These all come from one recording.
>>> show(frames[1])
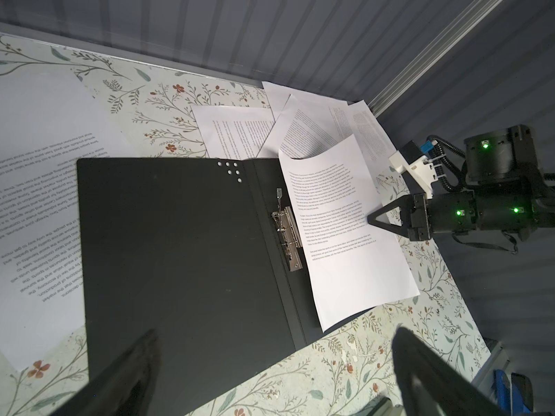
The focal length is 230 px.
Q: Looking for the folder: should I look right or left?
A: Left.
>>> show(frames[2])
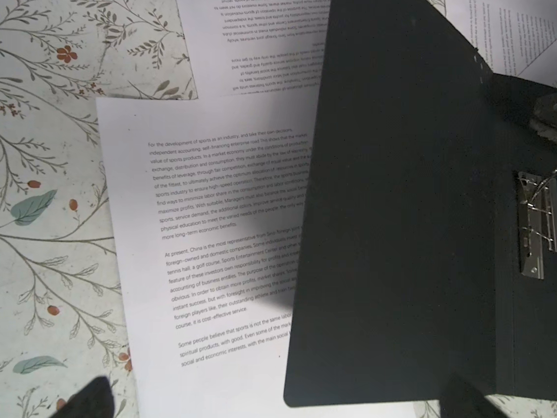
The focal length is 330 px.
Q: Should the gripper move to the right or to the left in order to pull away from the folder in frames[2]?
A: Left.
